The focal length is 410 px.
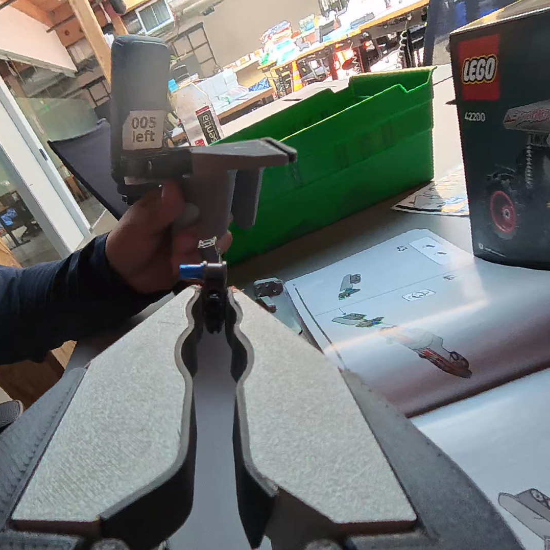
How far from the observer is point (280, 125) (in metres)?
0.60

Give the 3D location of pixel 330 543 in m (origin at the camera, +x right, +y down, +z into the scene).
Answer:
(0.008, 0.041, 0.060)

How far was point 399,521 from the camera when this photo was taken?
2.49 inches

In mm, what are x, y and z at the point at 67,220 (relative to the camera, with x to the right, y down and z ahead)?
(-2521, -644, 4757)

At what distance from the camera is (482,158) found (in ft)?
0.89

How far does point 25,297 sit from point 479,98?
17.02 inches

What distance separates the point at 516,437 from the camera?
0.18 m

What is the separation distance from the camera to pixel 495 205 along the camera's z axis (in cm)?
27.6

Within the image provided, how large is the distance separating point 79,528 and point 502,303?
0.23 metres

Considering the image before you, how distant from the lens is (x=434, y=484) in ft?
0.23

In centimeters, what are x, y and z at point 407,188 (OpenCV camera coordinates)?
(13.2, -8.6, 47.1)

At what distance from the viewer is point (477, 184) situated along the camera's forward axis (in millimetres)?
283

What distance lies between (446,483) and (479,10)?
178.9cm

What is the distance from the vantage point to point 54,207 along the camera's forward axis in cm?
459.2

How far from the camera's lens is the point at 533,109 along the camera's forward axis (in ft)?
0.74
